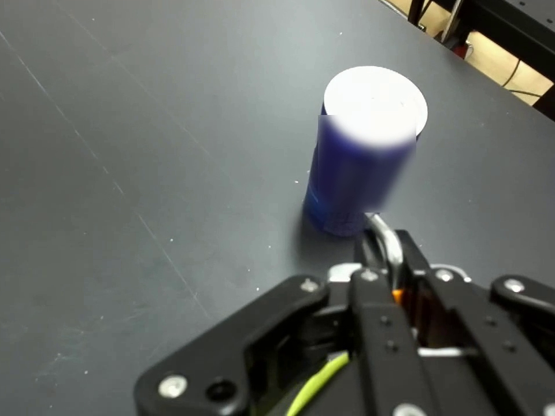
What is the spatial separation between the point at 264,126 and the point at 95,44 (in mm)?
163

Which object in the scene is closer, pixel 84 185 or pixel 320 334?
pixel 320 334

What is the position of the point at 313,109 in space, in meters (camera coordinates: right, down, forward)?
(0.030, -0.080, 0.343)

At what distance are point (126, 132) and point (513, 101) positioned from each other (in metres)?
0.32

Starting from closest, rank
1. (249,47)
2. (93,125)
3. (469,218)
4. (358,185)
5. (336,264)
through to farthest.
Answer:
1. (358,185)
2. (336,264)
3. (469,218)
4. (93,125)
5. (249,47)

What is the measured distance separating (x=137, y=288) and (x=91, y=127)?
13.3 centimetres

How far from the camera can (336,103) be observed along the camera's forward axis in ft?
0.68

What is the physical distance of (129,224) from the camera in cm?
28.7

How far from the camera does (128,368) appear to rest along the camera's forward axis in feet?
0.80

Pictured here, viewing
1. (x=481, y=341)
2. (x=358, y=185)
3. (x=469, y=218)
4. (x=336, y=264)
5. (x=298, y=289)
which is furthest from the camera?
(x=469, y=218)

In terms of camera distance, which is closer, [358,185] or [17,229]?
[358,185]

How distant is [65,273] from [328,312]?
208 millimetres

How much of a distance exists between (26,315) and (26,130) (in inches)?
5.46

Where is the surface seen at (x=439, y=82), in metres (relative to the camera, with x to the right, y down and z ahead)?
(0.143, -0.110, 0.365)

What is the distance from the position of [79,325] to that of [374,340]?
0.22 m

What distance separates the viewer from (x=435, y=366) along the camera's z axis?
3.50 inches

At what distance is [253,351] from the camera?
0.314 ft

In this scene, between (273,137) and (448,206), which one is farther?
(273,137)

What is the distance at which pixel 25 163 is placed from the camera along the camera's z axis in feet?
1.00

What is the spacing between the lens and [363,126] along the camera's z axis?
0.20 m

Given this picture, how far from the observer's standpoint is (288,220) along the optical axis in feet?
0.96

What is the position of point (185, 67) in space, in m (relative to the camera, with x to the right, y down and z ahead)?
(-0.076, -0.116, 0.359)

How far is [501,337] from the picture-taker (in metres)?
0.09
